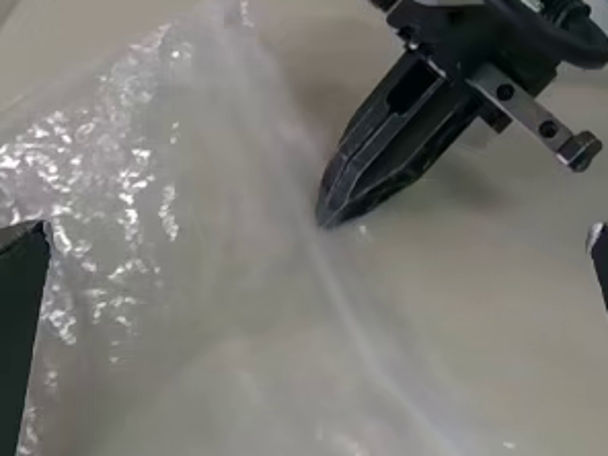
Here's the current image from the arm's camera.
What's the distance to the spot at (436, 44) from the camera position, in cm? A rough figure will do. Approx. 25 centimeters.
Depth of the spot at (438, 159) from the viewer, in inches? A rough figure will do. Approx. 12 inches.
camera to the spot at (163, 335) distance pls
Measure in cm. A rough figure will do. Approx. 26 centimeters.
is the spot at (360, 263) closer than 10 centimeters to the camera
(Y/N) N.
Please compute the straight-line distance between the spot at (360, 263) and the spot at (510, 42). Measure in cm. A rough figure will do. Approx. 8 centimeters.
